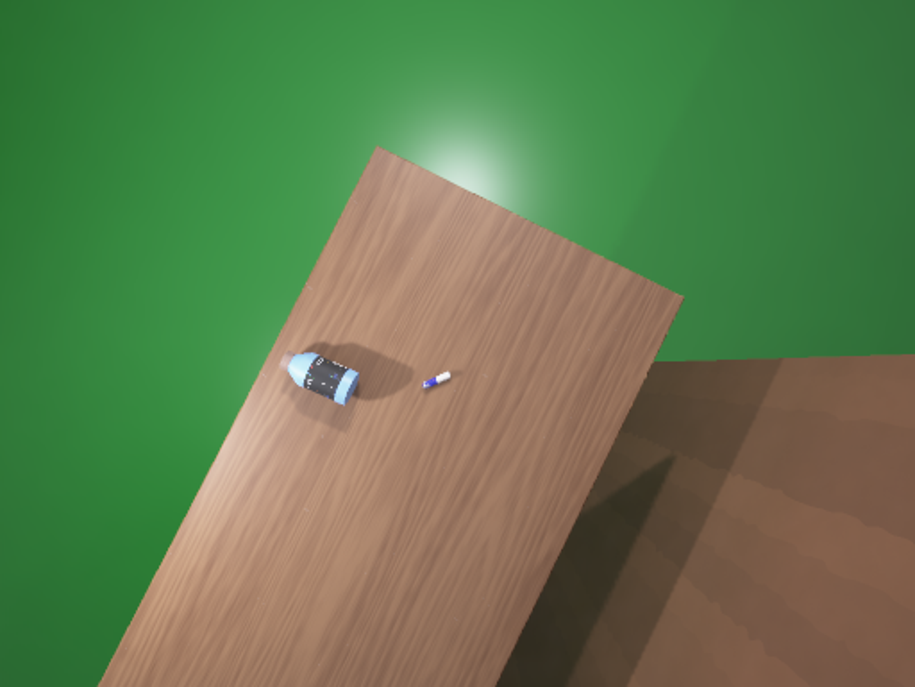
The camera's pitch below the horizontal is 87 deg.
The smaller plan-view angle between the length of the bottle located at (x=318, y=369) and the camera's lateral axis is 24 deg.
